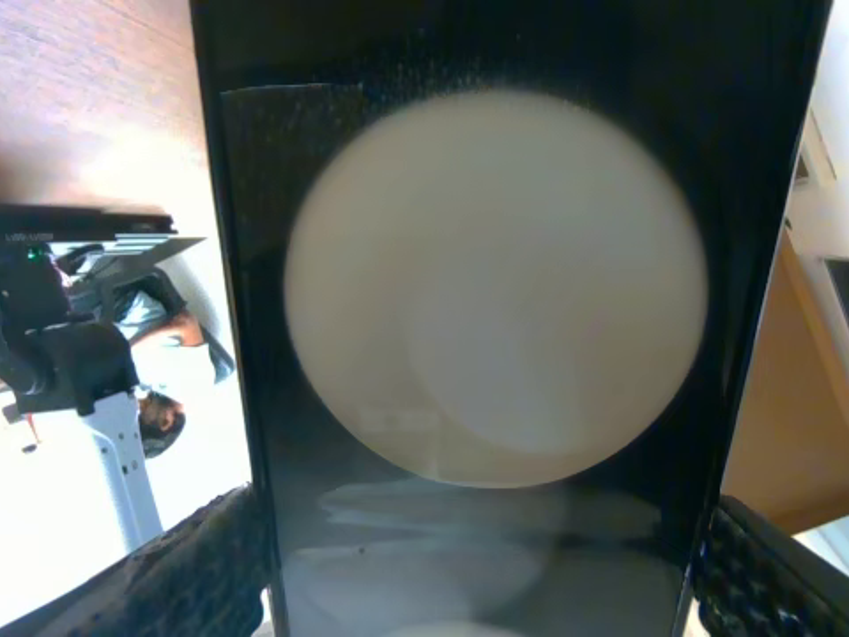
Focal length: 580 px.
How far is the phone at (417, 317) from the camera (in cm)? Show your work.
Physical size ≈ 7.3 cm
Edges: (232, 317), (757, 317)
Apparent size = 757 - 232 = 525 px
Depth = focal length · physical size / apparent size = 580 · 7.3 / 525 = 8.1 cm
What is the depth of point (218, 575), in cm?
7.6
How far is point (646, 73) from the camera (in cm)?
6.9
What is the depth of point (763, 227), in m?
0.075
